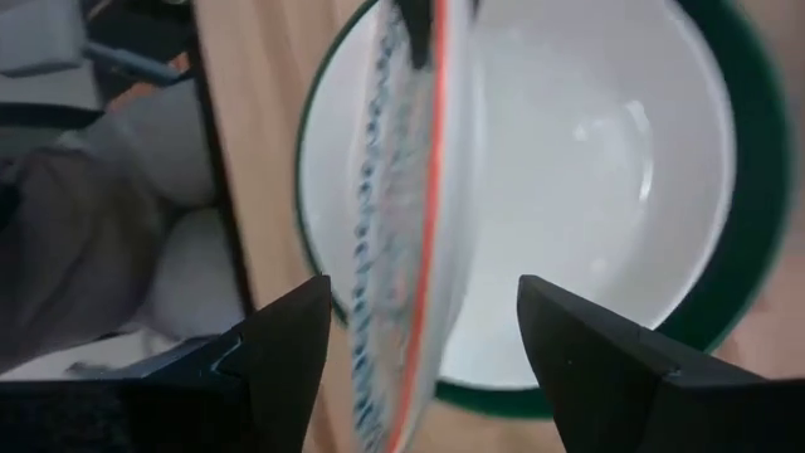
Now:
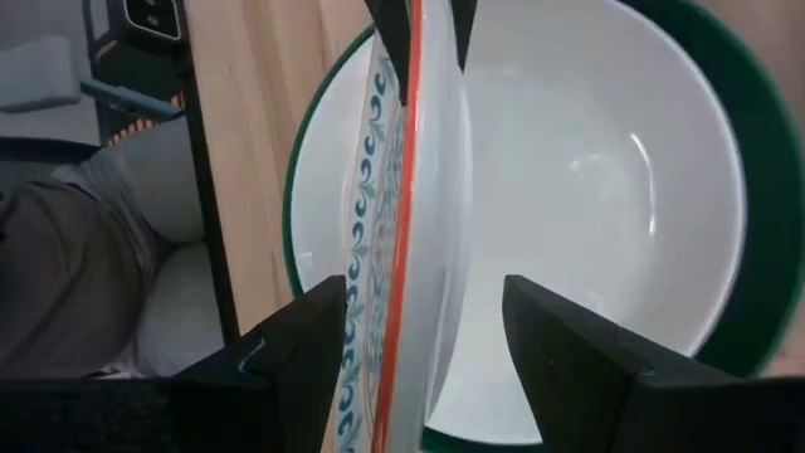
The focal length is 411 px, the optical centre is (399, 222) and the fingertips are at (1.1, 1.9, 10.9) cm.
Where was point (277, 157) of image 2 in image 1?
[285, 122]
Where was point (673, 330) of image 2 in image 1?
[660, 286]
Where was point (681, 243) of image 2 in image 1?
[670, 208]
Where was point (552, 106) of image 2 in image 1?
[555, 73]
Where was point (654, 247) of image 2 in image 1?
[645, 210]
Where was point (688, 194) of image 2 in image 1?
[679, 162]
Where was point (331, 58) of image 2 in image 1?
[337, 22]
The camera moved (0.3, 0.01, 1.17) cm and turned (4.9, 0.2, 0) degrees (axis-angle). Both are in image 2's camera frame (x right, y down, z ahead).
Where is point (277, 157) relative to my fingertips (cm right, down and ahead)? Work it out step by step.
Same point in image 1: (285, 122)
Lens distortion: small
Corrected for the turn = (285, 122) rotated by (-4.9, -0.2, 0) degrees = (285, 158)
Parallax in x = 285 - 277 = 8 px, too small to triangulate
Depth by eye ≈ 30.9 cm
Right of the camera = (x - centre x) × depth / focal length = (277 - 399) × 30.9 / 411 = -9.2 cm
Down from the camera = (y - centre y) × depth / focal length = (157 - 222) × 30.9 / 411 = -4.9 cm
Offset = (right, down, depth) - fingertips = (-9.2, -4.9, 30.9) - (1.1, 1.9, 10.9) = (-10.3, -6.8, 20.0) cm
Between the fingers? no
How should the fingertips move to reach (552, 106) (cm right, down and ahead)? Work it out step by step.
Same point in image 1: (555, 73)
Lens distortion: small
Corrected for the turn = (555, 73) rotated by (-4.9, -0.2, 0) degrees = (549, 112)
Parallax in y = 112 - 106 = 6 px, too small to triangulate
Depth by eye ≈ 20.2 cm
Right of the camera = (x - centre x) × depth / focal length = (552 - 399) × 20.2 / 411 = 7.5 cm
Down from the camera = (y - centre y) × depth / focal length = (106 - 222) × 20.2 / 411 = -5.7 cm
Offset = (right, down, depth) - fingertips = (7.5, -5.7, 20.2) - (1.1, 1.9, 10.9) = (6.4, -7.6, 9.3) cm
Between the fingers? no
